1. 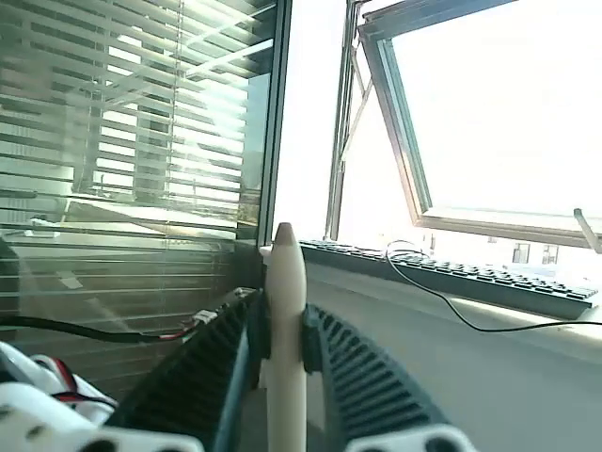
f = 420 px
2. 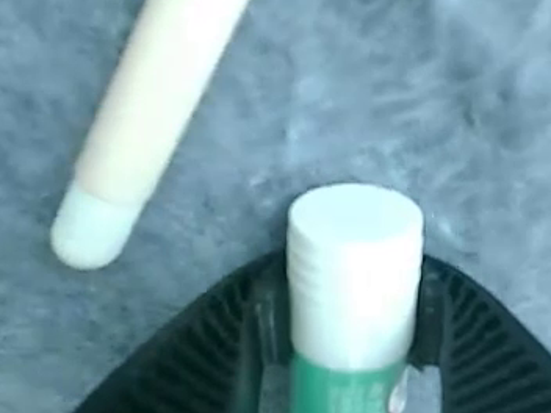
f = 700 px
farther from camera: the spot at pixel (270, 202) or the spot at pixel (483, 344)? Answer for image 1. The spot at pixel (270, 202) is more distant.
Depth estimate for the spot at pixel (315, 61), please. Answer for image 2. Roughly 10.4 centimeters.
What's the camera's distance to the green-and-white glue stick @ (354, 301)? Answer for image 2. 10.1 centimeters from the camera.
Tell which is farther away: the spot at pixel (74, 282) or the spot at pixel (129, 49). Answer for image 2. The spot at pixel (74, 282) is deeper.
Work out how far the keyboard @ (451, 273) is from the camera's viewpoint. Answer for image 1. I'd estimate 48.5 centimeters.
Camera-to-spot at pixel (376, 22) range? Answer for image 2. 10.0 centimeters from the camera.
